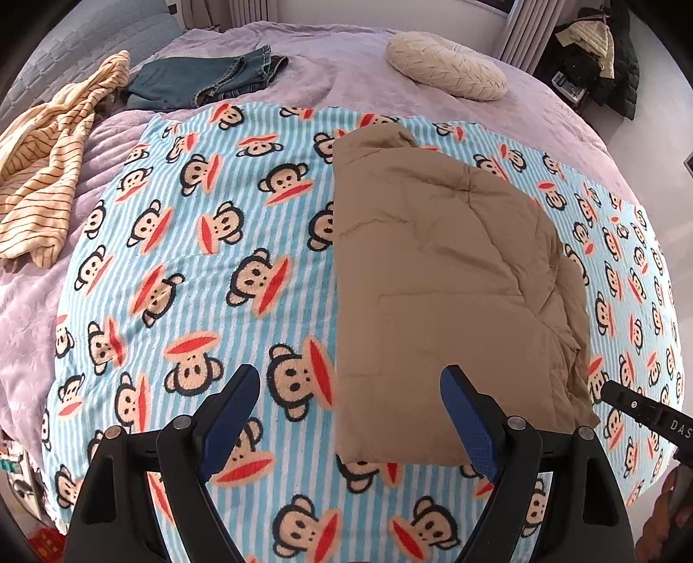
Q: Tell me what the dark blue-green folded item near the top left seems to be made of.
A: Denim fabric
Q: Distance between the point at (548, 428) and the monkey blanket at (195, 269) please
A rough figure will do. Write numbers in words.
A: forty-one centimetres
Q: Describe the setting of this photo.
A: It appears to be a bedroom, with the items laid out on a bed.
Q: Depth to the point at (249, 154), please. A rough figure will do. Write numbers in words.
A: thirty-six centimetres
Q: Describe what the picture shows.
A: Black gripper jaws with blue pads reach over a bed where a tan padded item lies on a blue striped blanket printed with cartoon monkeys, with other fabric items and a round cream cushion behind it.
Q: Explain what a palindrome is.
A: A palindrome is a word or phrase that reads the same forwards and backwards, such as "level".
